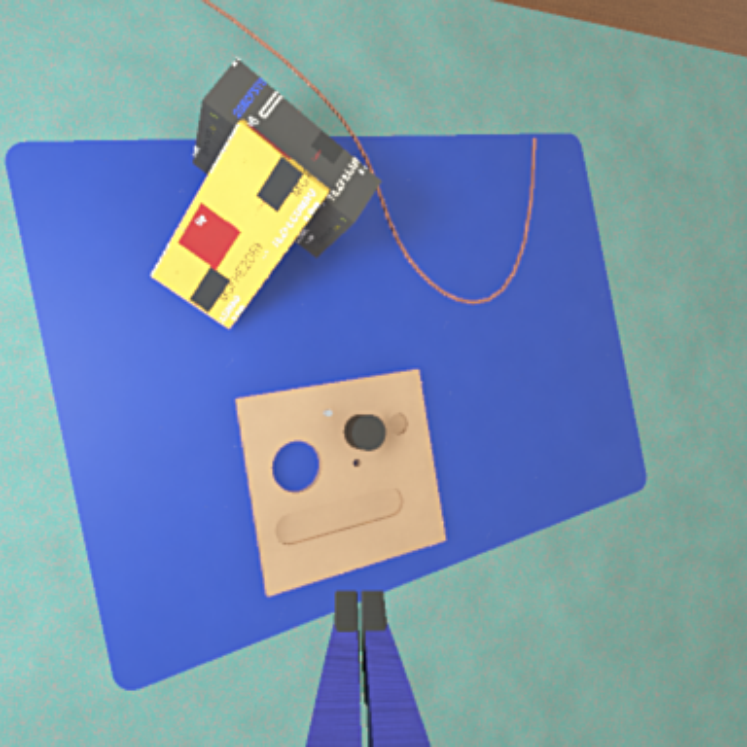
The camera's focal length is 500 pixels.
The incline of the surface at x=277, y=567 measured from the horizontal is 0 degrees.
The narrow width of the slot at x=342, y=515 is 1 in.
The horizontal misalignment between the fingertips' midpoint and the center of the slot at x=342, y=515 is 4 in.
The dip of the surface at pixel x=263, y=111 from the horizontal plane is 0 degrees.
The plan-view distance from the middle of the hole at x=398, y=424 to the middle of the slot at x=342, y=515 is 4 in.
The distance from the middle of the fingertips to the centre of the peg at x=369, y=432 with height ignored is 5 in.
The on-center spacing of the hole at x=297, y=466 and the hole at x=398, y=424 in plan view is 4 in.
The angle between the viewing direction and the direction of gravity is 24 degrees.
